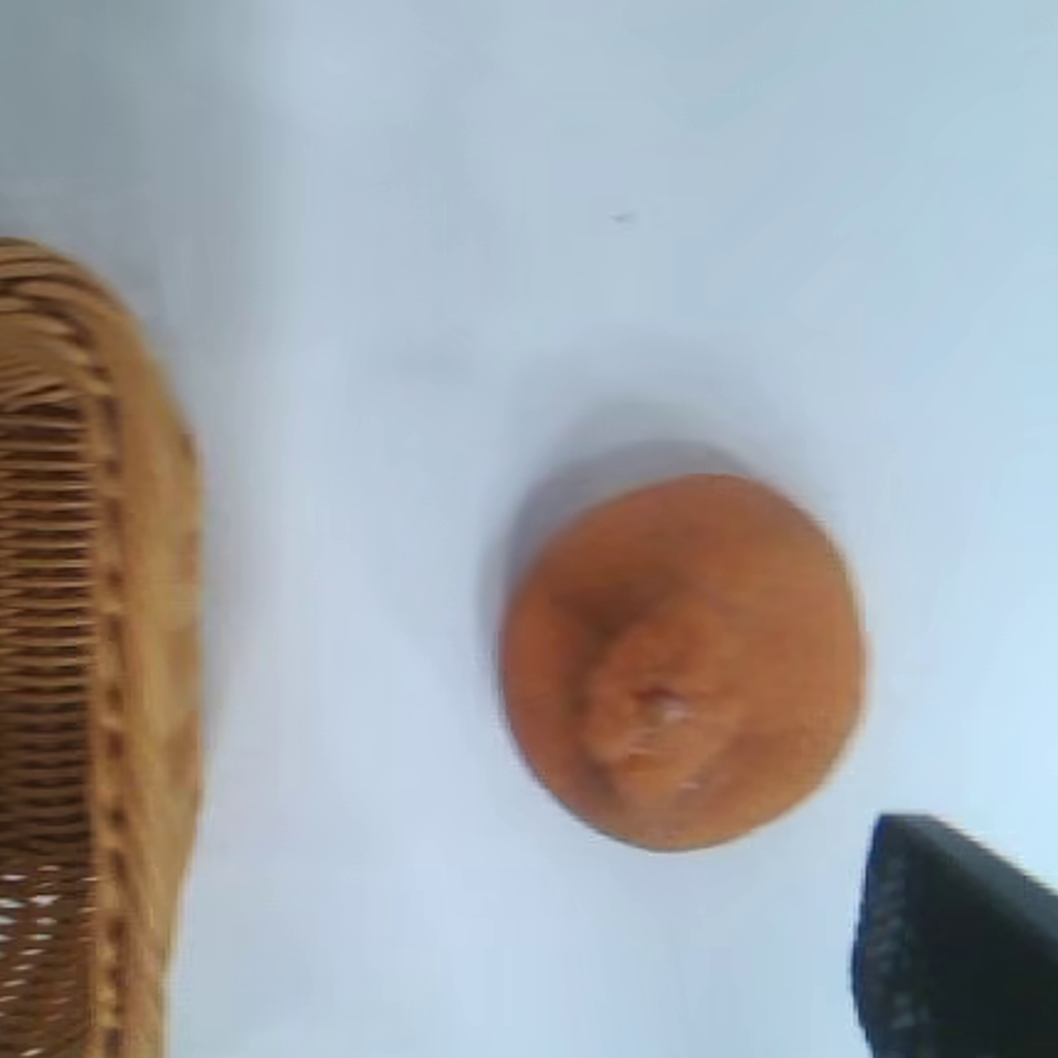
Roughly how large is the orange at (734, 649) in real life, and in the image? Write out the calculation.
Real size ≈ 8.9 cm
Opposite edges: (506, 712), (861, 615)
Size in the image = √((861 − 506)² + (712 − 615)²) = 368 px
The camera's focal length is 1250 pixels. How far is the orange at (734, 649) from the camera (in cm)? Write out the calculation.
Depth = focal length × real size / size in the image = 1250 × 8.9 / 368 = 30.2 cm
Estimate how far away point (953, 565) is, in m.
0.303
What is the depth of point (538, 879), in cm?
33.1
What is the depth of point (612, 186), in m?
0.305
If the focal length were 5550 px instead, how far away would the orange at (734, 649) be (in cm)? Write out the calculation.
Depth = focal length × real size / size in the image = 5550 × 8.9 / 368 = 134.2 cm
